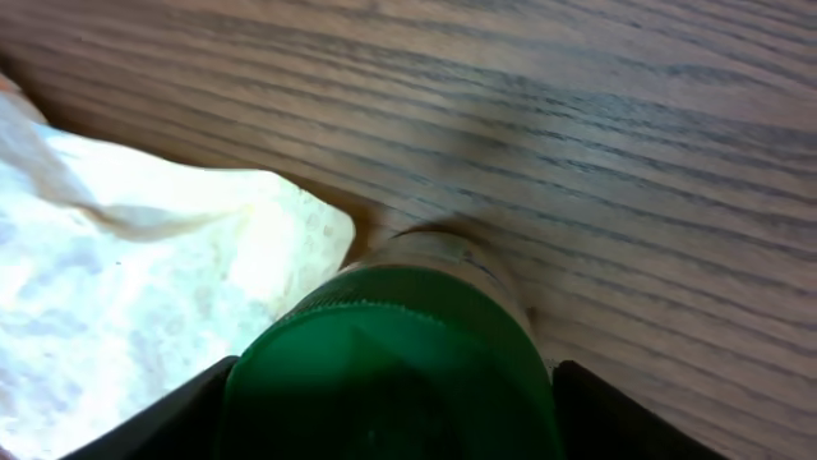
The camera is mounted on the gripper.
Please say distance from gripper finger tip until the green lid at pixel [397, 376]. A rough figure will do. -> Around 0.03 m.
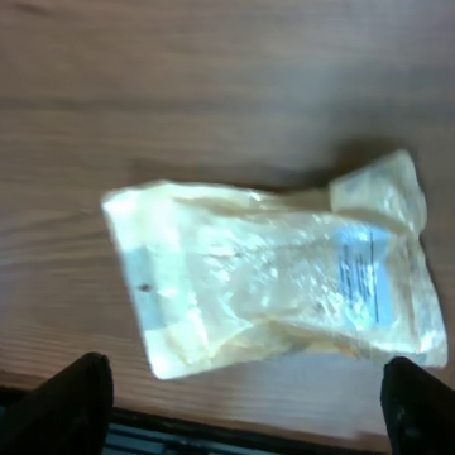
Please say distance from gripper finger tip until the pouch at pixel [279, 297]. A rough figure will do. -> Around 0.19 m.
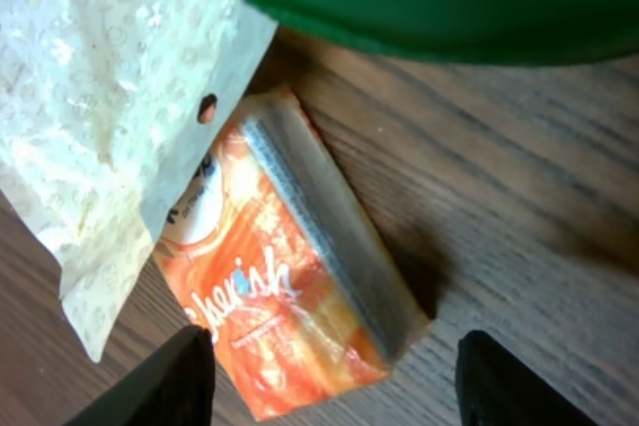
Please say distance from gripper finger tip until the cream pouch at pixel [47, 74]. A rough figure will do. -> Around 0.12 m.
